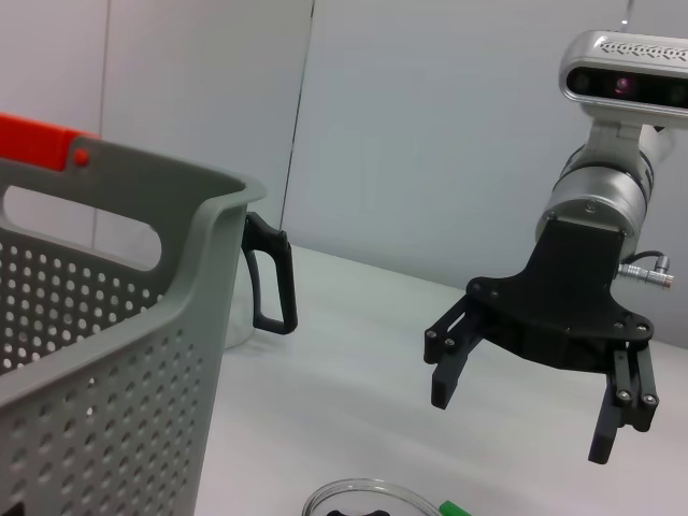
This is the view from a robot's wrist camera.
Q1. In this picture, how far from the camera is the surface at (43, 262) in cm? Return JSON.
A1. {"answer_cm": 38}

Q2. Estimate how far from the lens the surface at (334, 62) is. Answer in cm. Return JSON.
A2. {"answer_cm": 90}

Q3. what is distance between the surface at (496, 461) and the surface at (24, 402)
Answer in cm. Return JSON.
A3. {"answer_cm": 38}

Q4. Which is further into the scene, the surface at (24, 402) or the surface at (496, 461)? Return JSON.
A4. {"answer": "surface at (496, 461)"}

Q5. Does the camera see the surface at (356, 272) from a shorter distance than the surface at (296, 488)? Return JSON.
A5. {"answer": false}

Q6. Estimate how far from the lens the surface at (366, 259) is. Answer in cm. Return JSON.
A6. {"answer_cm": 95}

